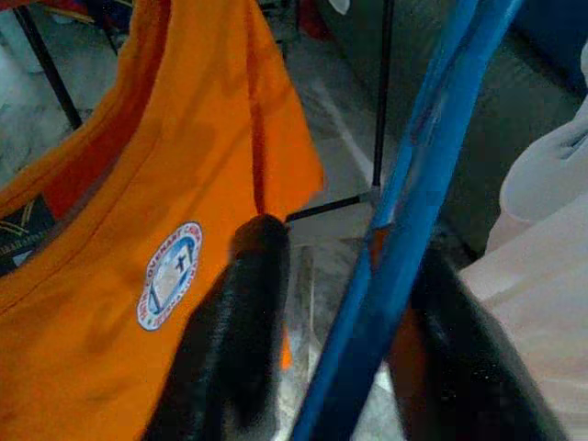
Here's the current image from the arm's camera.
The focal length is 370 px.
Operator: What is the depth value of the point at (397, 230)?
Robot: around 6.5 centimeters
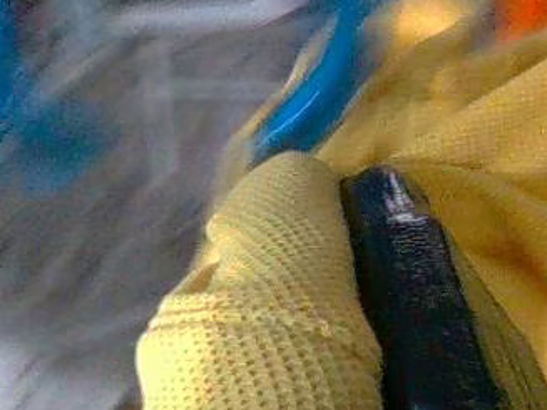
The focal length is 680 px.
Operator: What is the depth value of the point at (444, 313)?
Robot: around 6.4 centimeters
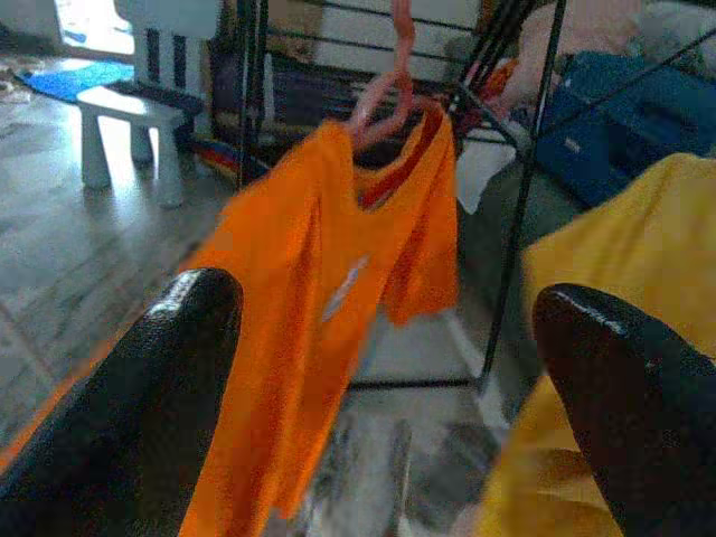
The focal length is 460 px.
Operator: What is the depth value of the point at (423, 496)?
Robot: around 80.4 centimeters
